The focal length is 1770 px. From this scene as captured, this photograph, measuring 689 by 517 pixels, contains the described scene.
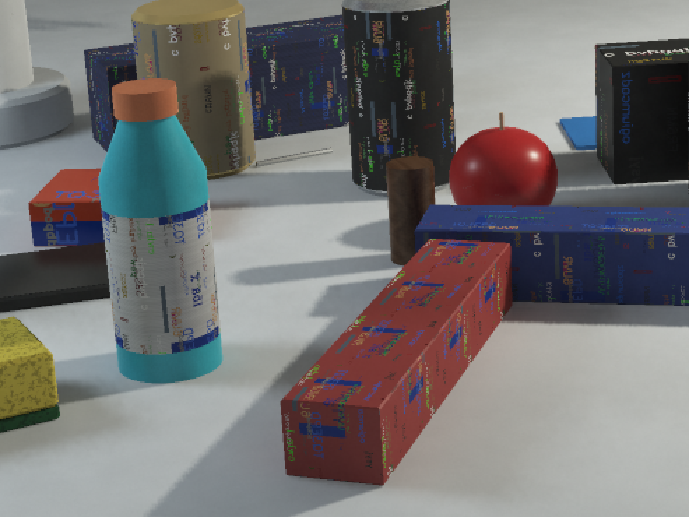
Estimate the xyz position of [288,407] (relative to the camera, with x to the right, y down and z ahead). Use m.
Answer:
(-0.023, 0.061, 0.727)

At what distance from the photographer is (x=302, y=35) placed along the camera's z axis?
4.116 ft

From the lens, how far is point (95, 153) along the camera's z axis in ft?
4.073

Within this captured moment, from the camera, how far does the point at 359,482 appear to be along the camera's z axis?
0.728 meters

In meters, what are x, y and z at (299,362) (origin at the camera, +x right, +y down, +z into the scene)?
(-0.022, 0.050, 0.855)

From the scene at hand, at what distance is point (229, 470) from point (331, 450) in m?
0.049

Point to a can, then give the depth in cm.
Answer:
[399, 81], 107.0 cm

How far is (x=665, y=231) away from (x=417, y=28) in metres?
0.244

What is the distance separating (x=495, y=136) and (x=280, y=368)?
9.12 inches

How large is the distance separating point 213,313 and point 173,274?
33 millimetres

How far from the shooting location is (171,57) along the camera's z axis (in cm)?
113.0

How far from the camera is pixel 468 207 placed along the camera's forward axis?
3.095 feet

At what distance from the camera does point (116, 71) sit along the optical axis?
1.196 meters

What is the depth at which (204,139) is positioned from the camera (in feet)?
3.762

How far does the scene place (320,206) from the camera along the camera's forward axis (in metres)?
1.092
